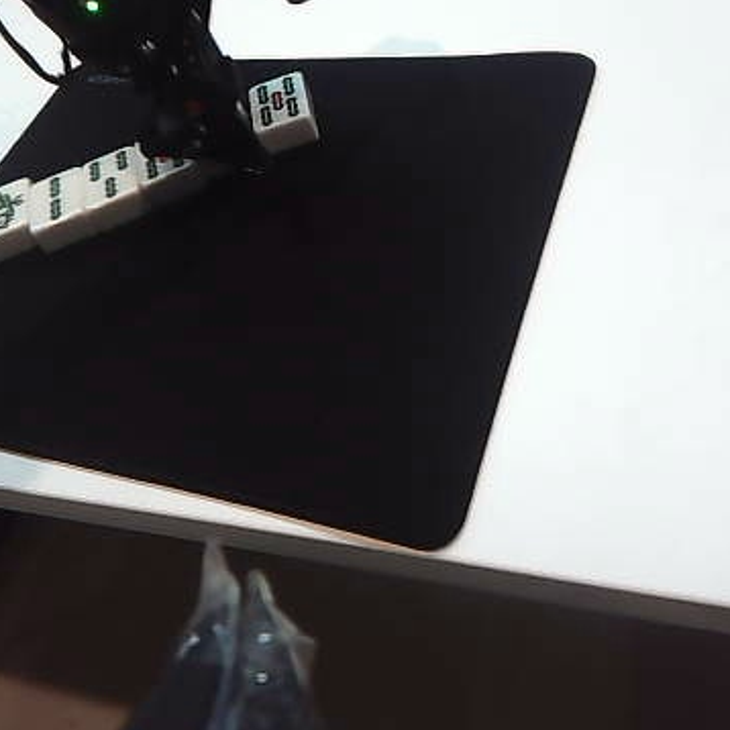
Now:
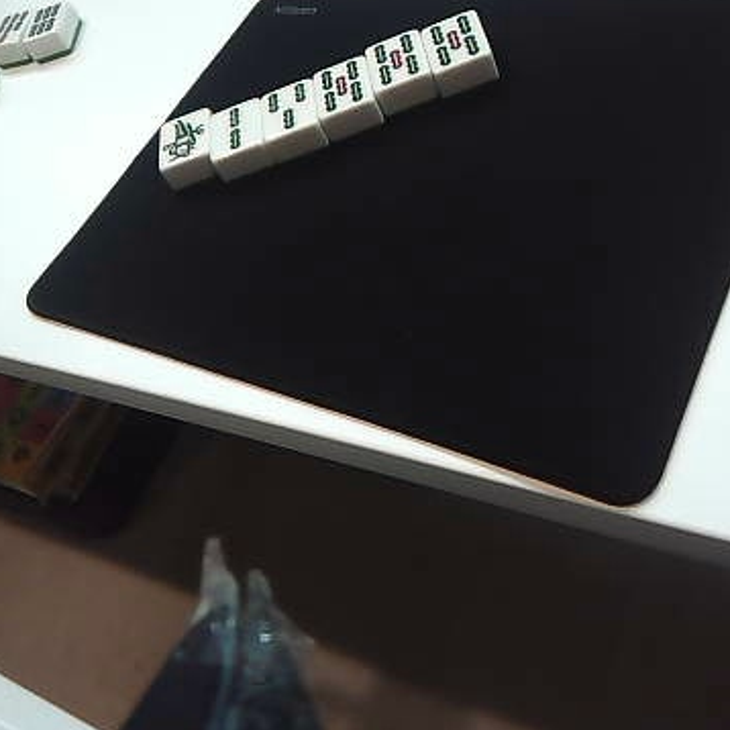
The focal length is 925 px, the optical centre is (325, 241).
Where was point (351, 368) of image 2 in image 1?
[171, 438]
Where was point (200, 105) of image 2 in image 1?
[19, 174]
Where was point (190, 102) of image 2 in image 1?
[7, 172]
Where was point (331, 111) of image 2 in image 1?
[153, 178]
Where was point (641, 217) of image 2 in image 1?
[440, 270]
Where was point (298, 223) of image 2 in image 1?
[116, 294]
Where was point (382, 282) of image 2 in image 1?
[200, 348]
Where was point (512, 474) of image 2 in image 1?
[330, 530]
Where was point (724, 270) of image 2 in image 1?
[514, 315]
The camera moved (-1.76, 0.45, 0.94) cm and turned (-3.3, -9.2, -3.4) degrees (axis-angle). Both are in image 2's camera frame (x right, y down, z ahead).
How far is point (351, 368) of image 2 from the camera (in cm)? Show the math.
In image 1: (171, 438)
Lens distortion: small
Without the rotation = (171, 438) rotated by (3.3, 9.2, 3.4) degrees = (312, 376)
Shift in x = 312 − 351 = -39 px
Pixels from centre = 312 − 325 = -13 px
Depth = (focal length × move right − pixels from centre × move ahead) ÷ shift = (925 × (-1.76) − (-13) × 0.94) ÷ (-39) = (-1628 − (-12.22)) ÷ (-39) = -1615.78 ÷ (-39) = 41.4 cm
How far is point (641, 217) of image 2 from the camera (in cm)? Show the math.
In image 1: (440, 270)
Lens distortion: small
Without the rotation = (440, 270) rotated by (3.3, 9.2, 3.4) degrees = (595, 228)
Shift in x = 595 − 641 = -46 px
Pixels from centre = 595 − 325 = 270 px
Depth = (focal length × move right − pixels from centre × move ahead) ÷ shift = (925 × (-1.76) − 270 × 0.94) ÷ (-46) = (-1628 − 253.8) ÷ (-46) = -1881.8 ÷ (-46) = 40.9 cm
